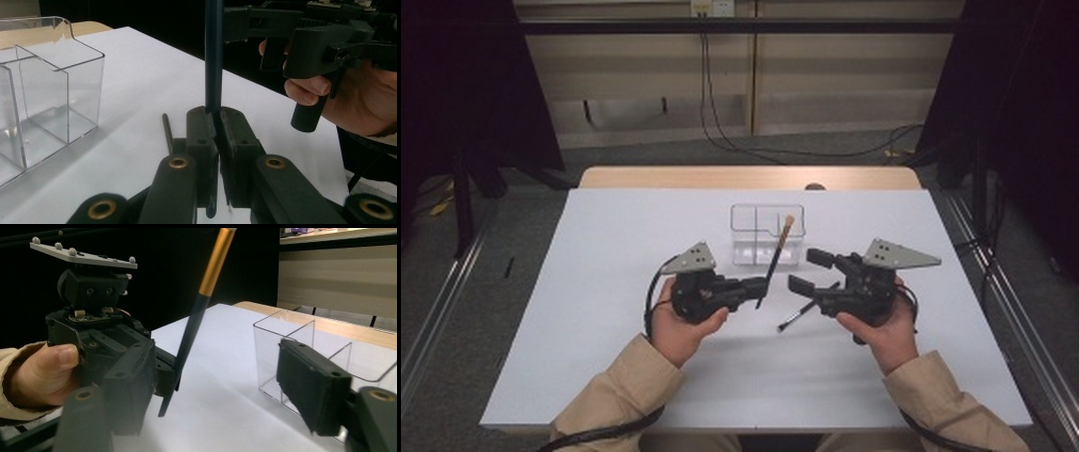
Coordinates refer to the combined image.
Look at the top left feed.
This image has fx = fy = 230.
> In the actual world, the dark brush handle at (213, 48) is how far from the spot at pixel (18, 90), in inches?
5.3
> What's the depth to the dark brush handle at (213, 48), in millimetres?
88
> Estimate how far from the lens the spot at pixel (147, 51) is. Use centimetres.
46.0
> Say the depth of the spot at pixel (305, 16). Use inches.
7.1
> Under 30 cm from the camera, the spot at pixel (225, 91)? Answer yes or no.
no
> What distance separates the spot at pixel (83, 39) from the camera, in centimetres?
41.6
